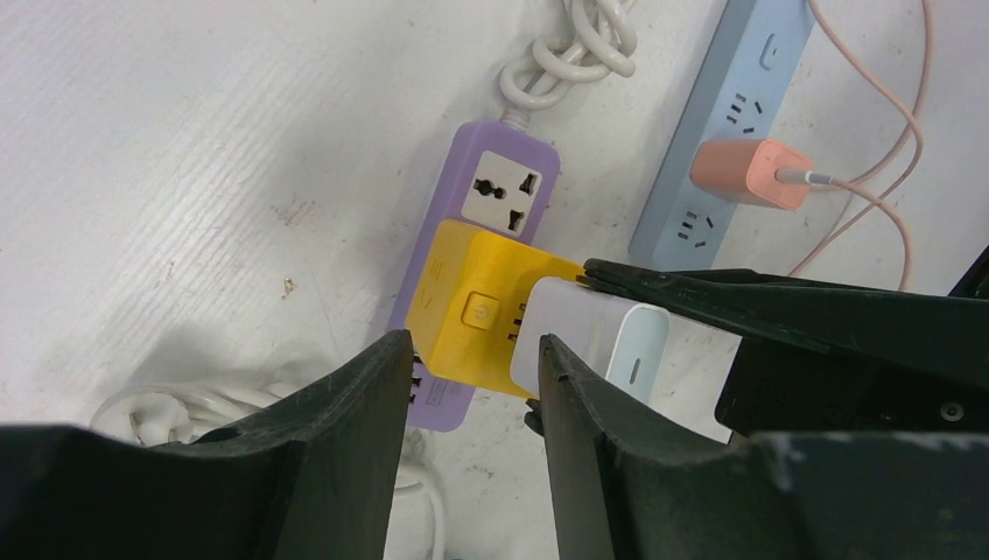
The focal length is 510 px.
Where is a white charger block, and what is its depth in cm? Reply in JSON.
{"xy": [612, 329], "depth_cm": 14.9}
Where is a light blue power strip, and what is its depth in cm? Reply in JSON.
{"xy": [764, 28], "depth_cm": 27.7}
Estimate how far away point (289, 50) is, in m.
0.229
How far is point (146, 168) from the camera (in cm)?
22.2
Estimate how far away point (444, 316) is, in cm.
18.7
